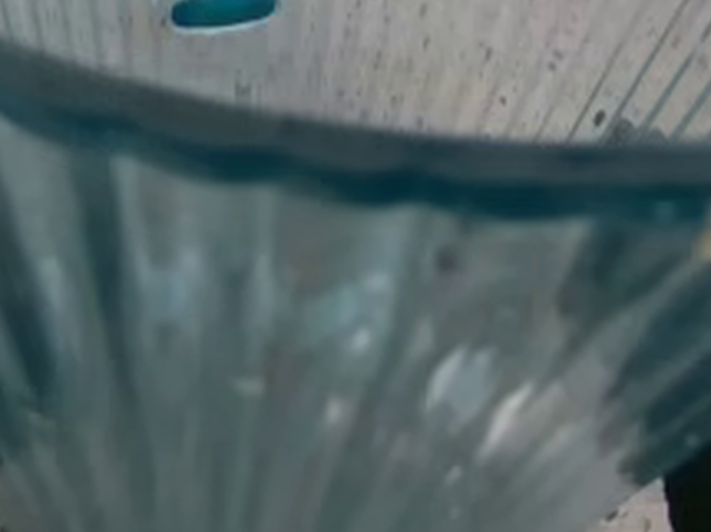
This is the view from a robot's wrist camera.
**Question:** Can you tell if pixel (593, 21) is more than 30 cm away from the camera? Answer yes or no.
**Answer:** no

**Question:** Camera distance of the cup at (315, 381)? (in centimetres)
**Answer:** ~5.6 cm

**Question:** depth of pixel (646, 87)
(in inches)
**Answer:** ~4.8 in

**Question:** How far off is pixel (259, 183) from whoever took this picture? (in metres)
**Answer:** ~0.042 m

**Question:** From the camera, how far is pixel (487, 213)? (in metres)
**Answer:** ~0.043 m

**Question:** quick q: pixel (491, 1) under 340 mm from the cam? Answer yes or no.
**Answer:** yes

